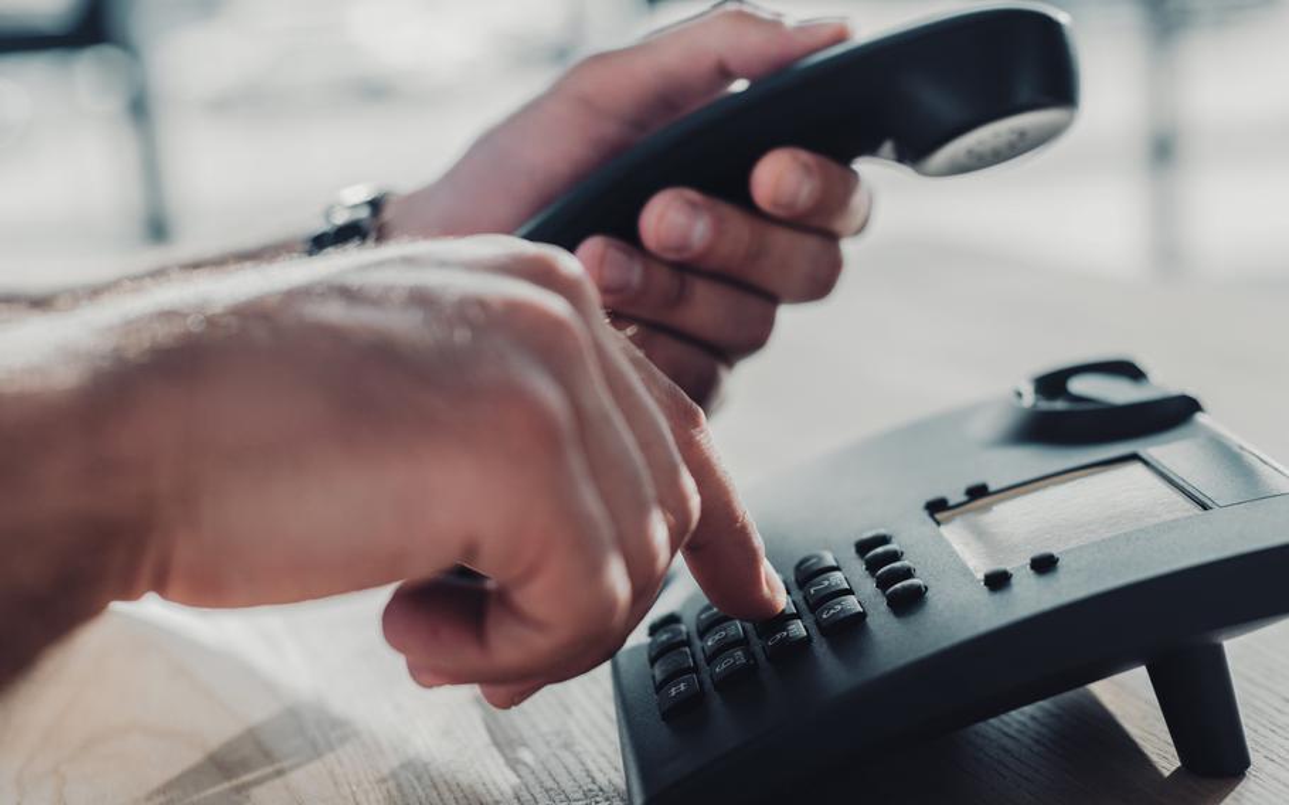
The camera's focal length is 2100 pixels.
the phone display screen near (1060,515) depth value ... 609 millimetres
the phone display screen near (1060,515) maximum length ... 68 millimetres
